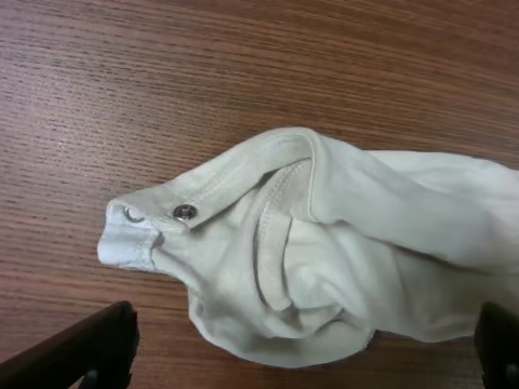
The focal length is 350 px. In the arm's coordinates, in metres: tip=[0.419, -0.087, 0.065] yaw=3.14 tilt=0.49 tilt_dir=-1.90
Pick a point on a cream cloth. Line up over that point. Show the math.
Cream cloth: at (301, 255)
Spot straight below the gripper: (283, 270)
Error right in the image ≈ 0.008 m
Error up in the image ≈ 0.007 m
Image right, in the arm's axes = (cos(yaw), sin(yaw)) = (cos(3.14), sin(3.14)) = (-1.000, 0.002)
Image up, in the arm's axes = (-sin(yaw), cos(yaw)) = (-0.002, -1.000)
Move = error right × image right + error up × image up = 0.008 × (-1.000, 0.002) + 0.007 × (-0.002, -1.000) = (-0.008, -0.007) m
Target = tip + move = (0.419, -0.087) + (-0.008, -0.007) = (0.411, -0.094) m
Length of the move = √((-0.008)² + (-0.007)²) = 0.011 m
Lined up already (within 0.02 m)? 0.011 < 0.02, so yes
